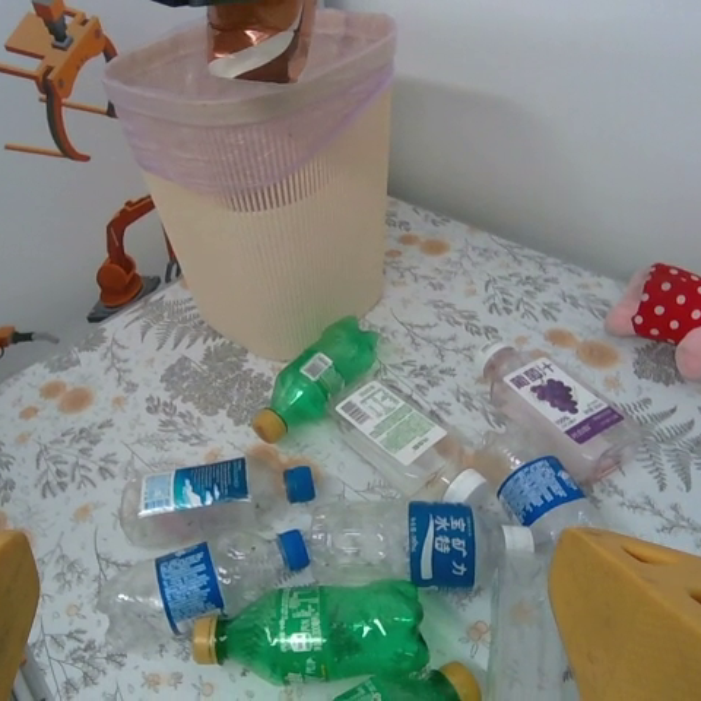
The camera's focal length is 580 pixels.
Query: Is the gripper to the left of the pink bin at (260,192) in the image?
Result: No
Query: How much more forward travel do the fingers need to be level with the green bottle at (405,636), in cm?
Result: About 18.6 centimetres
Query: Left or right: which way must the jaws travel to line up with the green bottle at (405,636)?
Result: Right
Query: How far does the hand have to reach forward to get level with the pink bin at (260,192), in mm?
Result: About 419 millimetres
